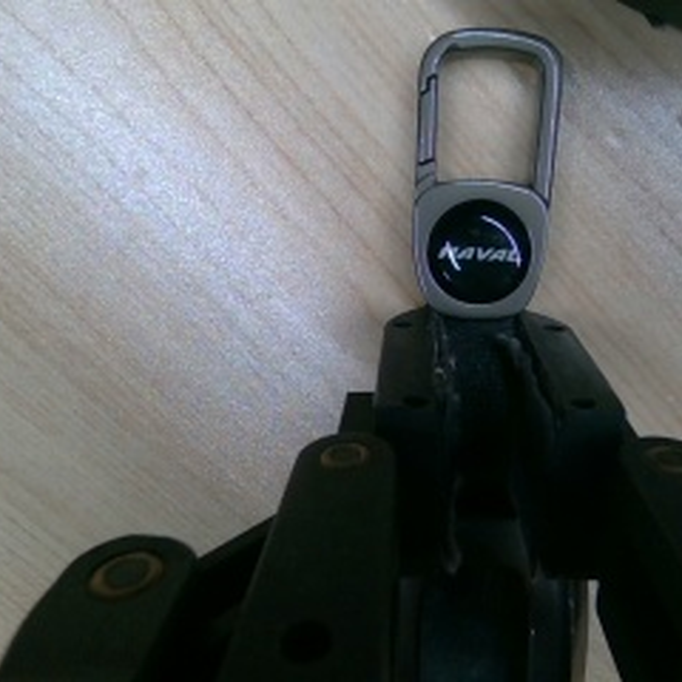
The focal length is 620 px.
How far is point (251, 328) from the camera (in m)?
0.107
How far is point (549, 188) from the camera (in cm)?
9.8
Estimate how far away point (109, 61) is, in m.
0.095
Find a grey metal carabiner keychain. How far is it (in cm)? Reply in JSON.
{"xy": [478, 217], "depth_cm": 8.0}
